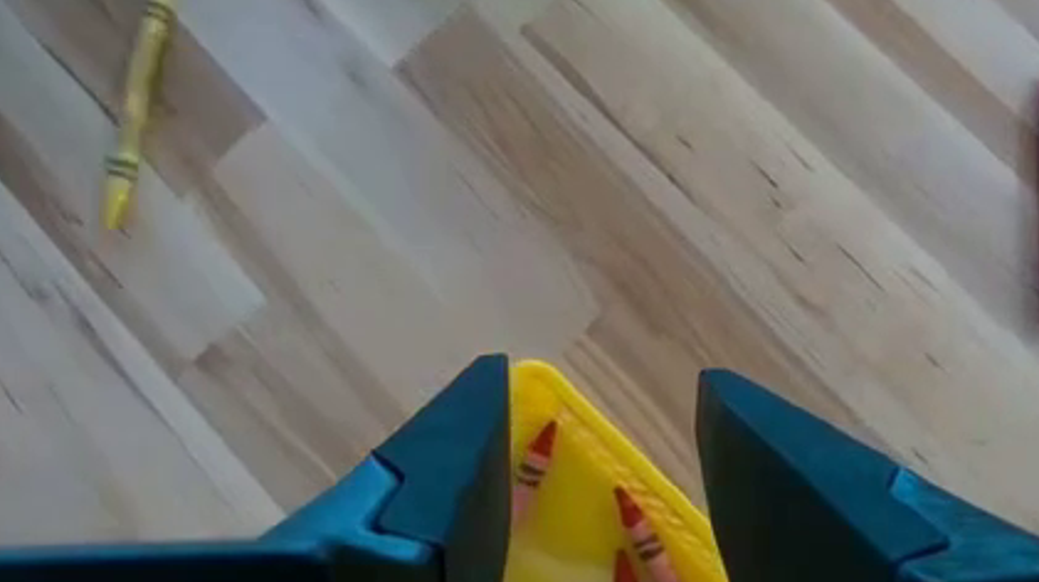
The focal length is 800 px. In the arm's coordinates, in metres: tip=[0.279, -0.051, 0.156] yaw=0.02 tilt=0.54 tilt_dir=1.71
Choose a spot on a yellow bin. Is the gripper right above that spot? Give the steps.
Yellow bin: pixel (596, 558)
Where the gripper would land: (615, 401)
Offset right in the picture ≈ -0.007 m
Offset up in the picture ≈ -0.052 m
Picture right, in the arm's axes = (cos(yaw), sin(yaw)) = (cos(0.02), sin(0.02)) = (1.000, 0.020)
Picture up, in the arm's axes = (-sin(yaw), cos(yaw)) = (-0.020, 1.000)
Move = offset right * picture right + offset up * picture up = -0.007 * (1.000, 0.020) + (-0.052) * (-0.020, 1.000) = (-0.006, -0.052) m
New position = tip + move = (0.279, -0.051) + (-0.006, -0.052) = (0.273, -0.103) m
Length of the move = sqrt((-0.006)^2 + (-0.052)^2) = 0.052 m
Lined up (within 0.02 m)? 0.052 >= 0.02, so no
